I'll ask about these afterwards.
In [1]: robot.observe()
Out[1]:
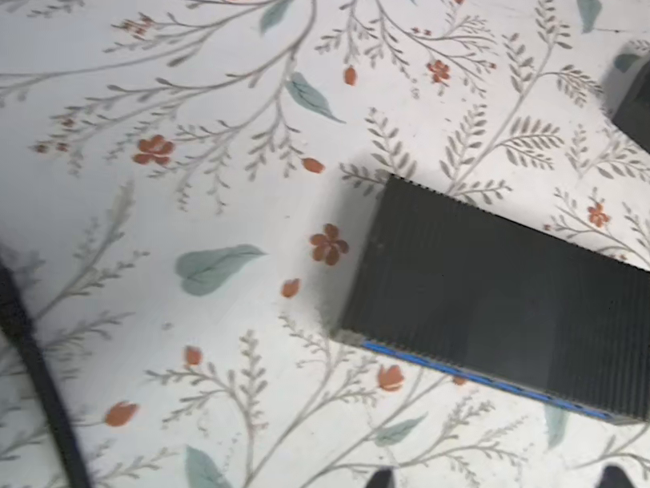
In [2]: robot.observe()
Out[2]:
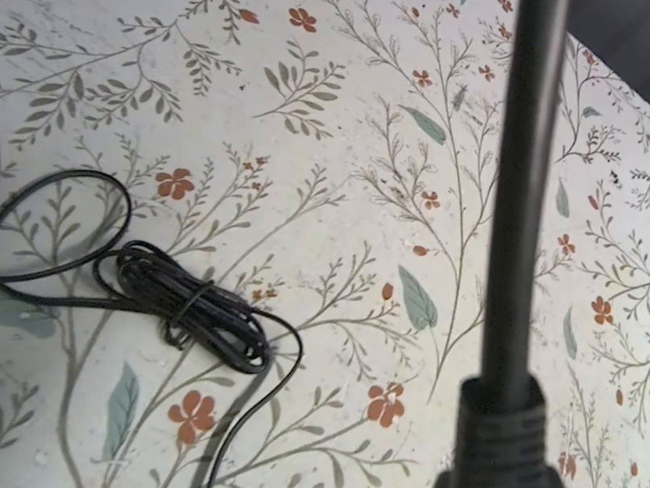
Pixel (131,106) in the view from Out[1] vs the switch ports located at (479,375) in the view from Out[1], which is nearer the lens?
The switch ports located at (479,375) in the view from Out[1] sits closer.

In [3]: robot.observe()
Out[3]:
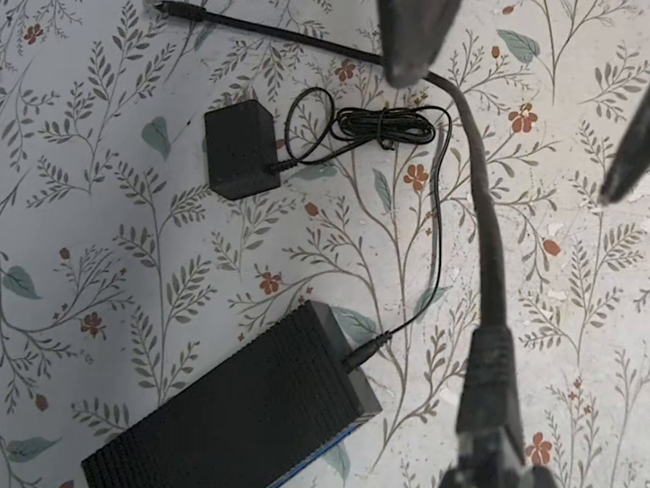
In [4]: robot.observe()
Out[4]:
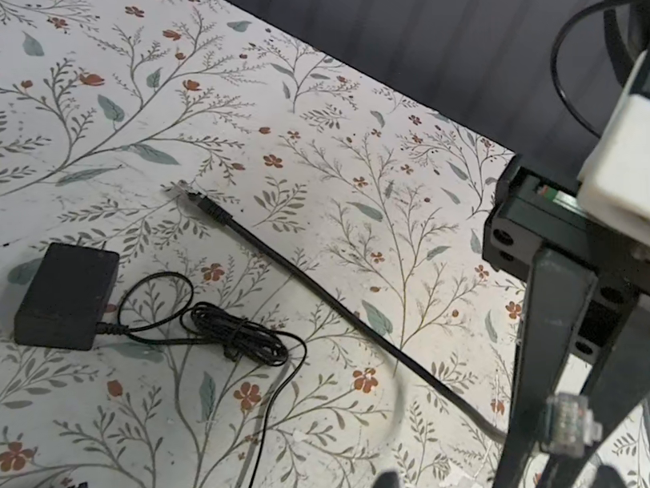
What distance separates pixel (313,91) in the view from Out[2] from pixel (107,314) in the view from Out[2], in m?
About 0.144 m, straight-line.

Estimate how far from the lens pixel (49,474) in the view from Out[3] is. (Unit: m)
The camera is 0.384 m from pixel (49,474) in the view from Out[3].

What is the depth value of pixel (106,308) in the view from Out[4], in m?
The depth is 0.385 m.

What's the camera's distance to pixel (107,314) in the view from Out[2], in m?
Close to 0.230 m.

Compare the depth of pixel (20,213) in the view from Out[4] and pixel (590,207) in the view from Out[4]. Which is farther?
Farther: pixel (20,213) in the view from Out[4]

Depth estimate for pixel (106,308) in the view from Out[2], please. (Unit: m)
About 0.231 m from the camera.

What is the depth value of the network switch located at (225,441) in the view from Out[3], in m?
It's roughly 0.318 m from the lens.

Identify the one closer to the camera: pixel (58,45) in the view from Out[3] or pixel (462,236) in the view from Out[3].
Pixel (462,236) in the view from Out[3] is in front.

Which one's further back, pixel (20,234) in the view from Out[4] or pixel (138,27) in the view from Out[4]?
That's pixel (138,27) in the view from Out[4].

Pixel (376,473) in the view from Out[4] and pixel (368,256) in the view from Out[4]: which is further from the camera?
I'd go with pixel (368,256) in the view from Out[4].

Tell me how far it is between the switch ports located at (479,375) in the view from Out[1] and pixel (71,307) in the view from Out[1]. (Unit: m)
Best guess: 0.156 m.

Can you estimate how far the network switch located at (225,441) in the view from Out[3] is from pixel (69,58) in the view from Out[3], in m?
The distance is about 0.295 m.

